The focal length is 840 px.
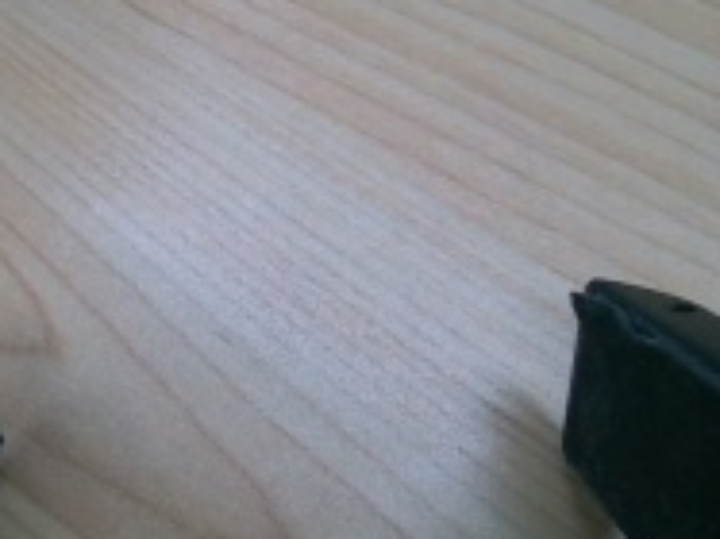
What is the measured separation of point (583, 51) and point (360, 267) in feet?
0.195

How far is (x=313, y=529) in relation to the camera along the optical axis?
10.5 cm

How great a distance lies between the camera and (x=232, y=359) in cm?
11.4

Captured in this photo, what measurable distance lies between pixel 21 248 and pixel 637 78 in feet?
0.344

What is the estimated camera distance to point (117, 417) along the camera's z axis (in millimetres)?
107

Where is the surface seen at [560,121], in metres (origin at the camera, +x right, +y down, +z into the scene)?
(0.032, -0.024, 0.144)

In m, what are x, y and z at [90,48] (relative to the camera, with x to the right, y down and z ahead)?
(-0.045, -0.037, 0.136)

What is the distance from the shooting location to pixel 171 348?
113mm

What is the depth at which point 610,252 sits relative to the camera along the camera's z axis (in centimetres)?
13.3

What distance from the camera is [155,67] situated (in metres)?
0.136

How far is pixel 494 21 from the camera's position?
0.500ft

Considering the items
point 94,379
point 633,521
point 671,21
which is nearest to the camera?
point 633,521

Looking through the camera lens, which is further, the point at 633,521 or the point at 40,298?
the point at 40,298

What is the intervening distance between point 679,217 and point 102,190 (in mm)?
88

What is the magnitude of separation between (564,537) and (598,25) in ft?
0.295

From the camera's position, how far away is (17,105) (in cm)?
12.8

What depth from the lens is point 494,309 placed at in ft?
0.409

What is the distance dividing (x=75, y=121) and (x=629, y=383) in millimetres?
89

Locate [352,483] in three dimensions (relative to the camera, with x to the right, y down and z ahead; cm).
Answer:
(-0.1, 2.7, 10.9)

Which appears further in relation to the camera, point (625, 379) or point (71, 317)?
point (71, 317)

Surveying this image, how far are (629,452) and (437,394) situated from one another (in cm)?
3.3

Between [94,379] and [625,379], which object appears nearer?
[625,379]

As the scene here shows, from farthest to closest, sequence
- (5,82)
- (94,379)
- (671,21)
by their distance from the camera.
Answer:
(671,21), (5,82), (94,379)
